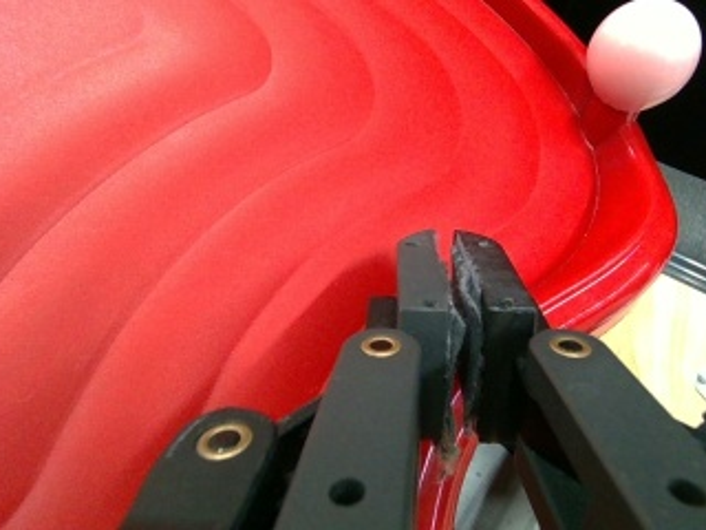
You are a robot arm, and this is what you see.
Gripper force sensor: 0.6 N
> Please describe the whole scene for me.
A black gripper with brass-coloured rings at its joints reaches in from the bottom of the view, its two fingers close together. Behind it is a large red molded surface with wavy ridges and a raised rim. A pale pink, ball-like object sits by the rim at the upper right, and a bit of light wood-like surface shows at the right edge.
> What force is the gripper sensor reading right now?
The gripper force sensor reads 0.6 N.
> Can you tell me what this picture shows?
It shows a black two-fingered gripper over a glossy red surface with curved, stepped contours, with a pale pink rounded object near the top right corner.
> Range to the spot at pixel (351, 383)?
0.065 meters.
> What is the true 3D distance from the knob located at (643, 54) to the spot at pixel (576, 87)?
0.027 meters.
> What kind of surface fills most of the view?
A shiny red molded surface with wavy, stepped ridges.
